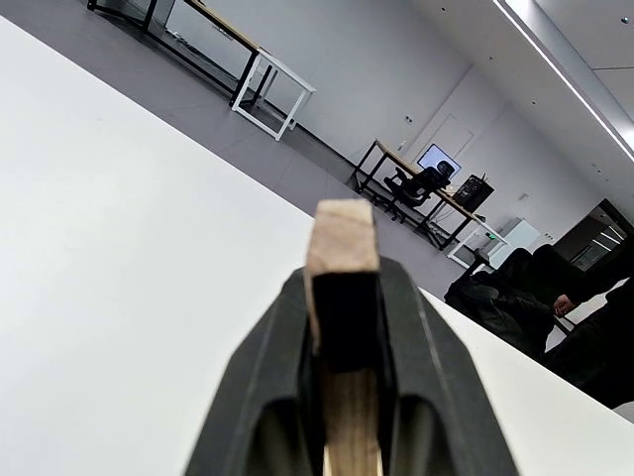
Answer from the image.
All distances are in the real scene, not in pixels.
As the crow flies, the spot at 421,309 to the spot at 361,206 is 2.9 cm.
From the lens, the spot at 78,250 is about 20.6 cm away.
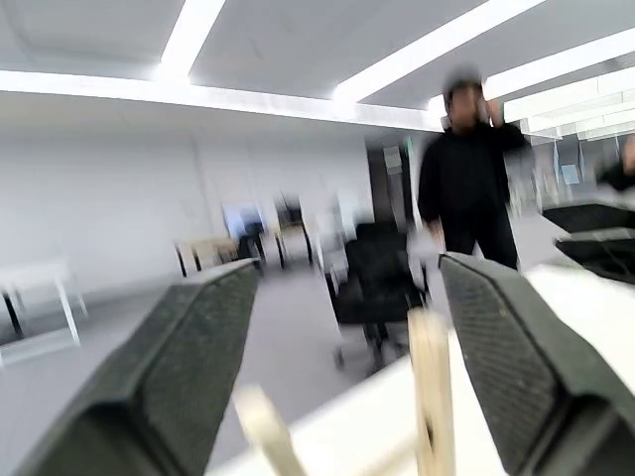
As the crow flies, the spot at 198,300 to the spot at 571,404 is 7.1 cm.
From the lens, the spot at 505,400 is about 6.3 cm away.
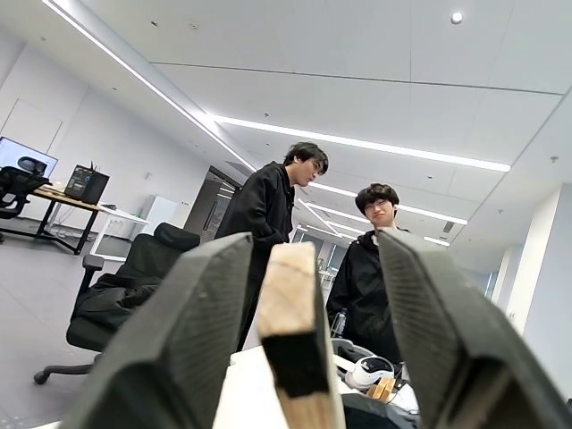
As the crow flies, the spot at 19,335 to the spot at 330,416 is 234.1 cm.
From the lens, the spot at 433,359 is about 6.3 cm away.
